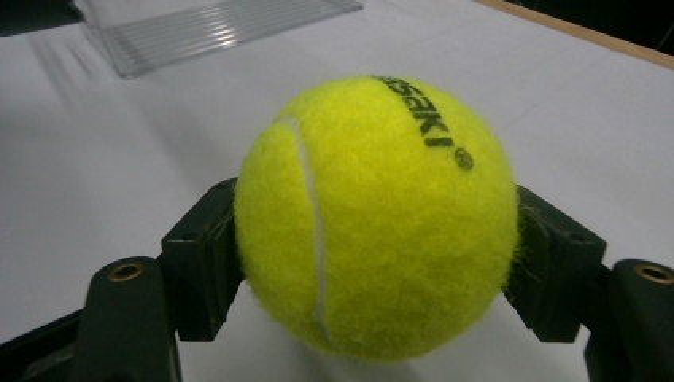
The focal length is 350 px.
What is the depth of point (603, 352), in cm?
6.2
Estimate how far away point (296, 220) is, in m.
0.053
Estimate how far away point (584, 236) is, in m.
0.067
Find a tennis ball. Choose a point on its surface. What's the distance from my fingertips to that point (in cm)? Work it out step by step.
Where the fingertips would meet: pixel (363, 210), depth ≈ 11.2 cm
Tennis ball: pixel (375, 196), depth ≈ 4.9 cm
Ahead = object depth − fingertip depth = 4.9 − 11.2 = -6.3 cm
Right of the fingertips ≈ -0.3 cm
Down from the fingertips ≈ -0.6 cm
Straight-line distance = √(ahead² + right² + down²) = √((-6.3)² + (-0.3)² + (-0.6)²) = 6.3 cm
